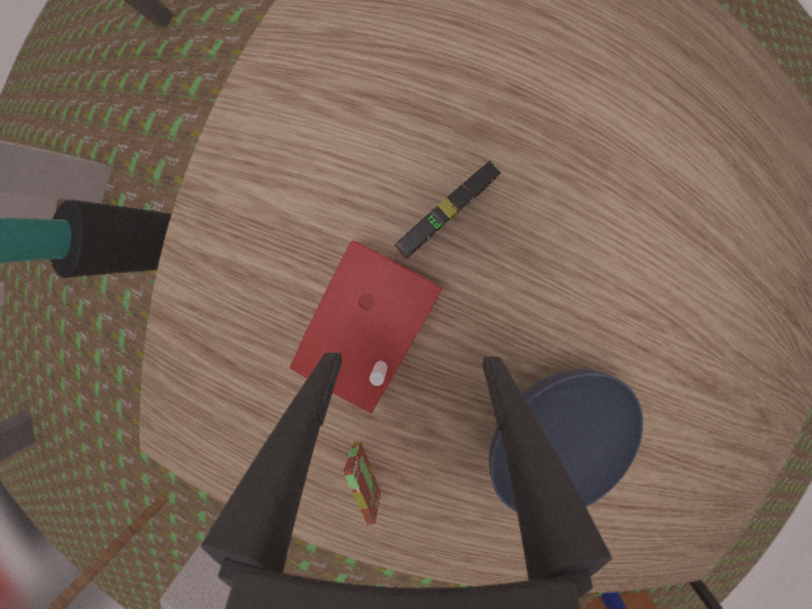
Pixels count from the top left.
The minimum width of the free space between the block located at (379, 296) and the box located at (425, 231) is 0.2 in.
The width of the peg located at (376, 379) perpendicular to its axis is 0.3 in.
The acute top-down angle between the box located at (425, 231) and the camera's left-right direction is 43°.
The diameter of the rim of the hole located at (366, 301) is 0.4 in.
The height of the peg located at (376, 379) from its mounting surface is 0.9 in.
